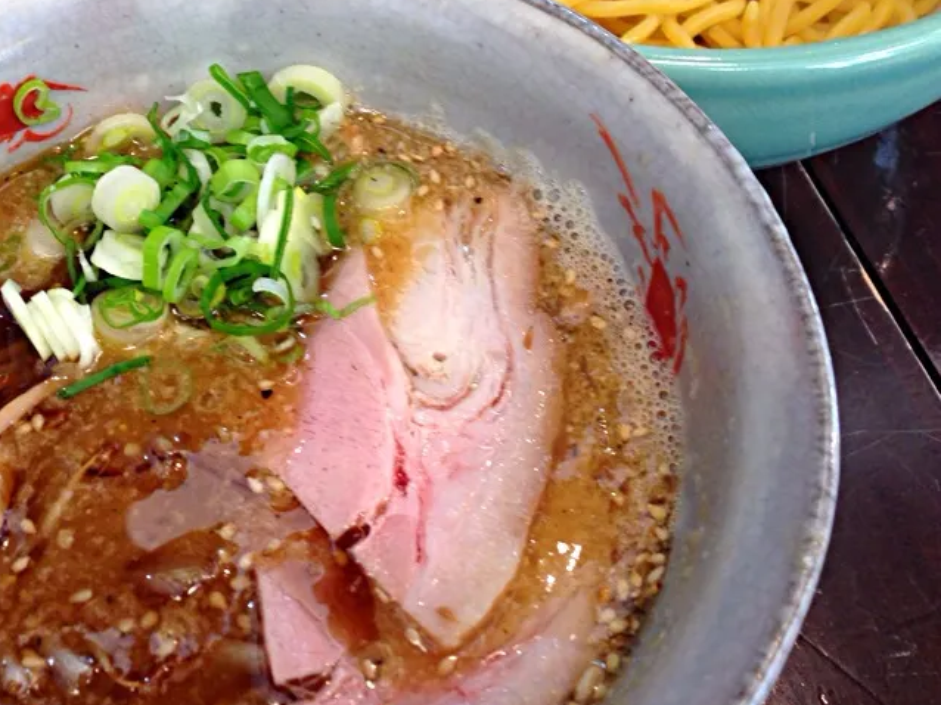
Would the chopped green onion at (105,375) be more than 5 in from the camera in this shot?
yep
Figure out whether the sliced chashu pork at (434,415) or the spot at pixel (884,363) is nearer the camera.
the sliced chashu pork at (434,415)
Who's farther from the camera here, the spot at pixel (313,686) or the spot at pixel (913,438)?
the spot at pixel (913,438)
what is distance between the sliced chashu pork at (434,415) and the chopped green onion at (105,375)
Use inches.
2.3 in
